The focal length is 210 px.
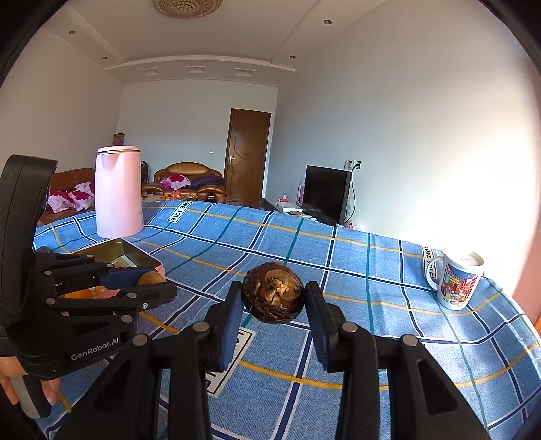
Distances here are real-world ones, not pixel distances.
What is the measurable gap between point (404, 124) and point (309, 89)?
1.934 m

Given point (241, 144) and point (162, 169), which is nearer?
point (162, 169)

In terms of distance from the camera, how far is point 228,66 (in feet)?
9.411

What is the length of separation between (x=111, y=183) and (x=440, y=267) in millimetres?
723

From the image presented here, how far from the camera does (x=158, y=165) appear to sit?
3.693 metres

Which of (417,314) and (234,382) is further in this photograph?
(417,314)

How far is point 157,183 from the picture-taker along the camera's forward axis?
10.436 feet

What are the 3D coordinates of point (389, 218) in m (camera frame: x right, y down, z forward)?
(0.815, -0.106, 1.289)

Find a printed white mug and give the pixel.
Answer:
(456, 281)

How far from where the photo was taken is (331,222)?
5.517 feet

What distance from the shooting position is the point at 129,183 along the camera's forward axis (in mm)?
388

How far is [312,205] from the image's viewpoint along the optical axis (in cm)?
206.5

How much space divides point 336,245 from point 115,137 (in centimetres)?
490.3

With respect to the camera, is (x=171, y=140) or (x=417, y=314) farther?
(x=171, y=140)

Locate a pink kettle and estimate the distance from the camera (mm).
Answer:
(118, 191), 371 mm

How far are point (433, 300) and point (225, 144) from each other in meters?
4.416

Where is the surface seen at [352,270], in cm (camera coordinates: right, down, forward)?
(14.9, 6.9, 36.7)

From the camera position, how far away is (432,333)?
205 millimetres

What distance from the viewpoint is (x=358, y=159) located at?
159.0 cm
